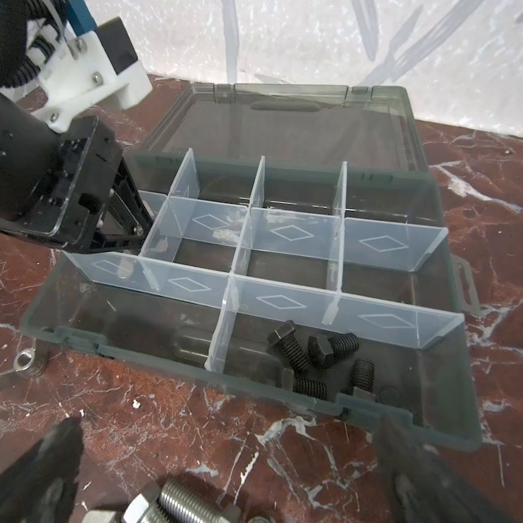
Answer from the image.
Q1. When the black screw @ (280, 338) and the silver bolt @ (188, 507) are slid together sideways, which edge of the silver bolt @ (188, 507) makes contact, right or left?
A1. Right.

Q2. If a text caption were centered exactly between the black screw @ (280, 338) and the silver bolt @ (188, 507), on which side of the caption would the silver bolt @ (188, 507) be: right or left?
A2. Left.

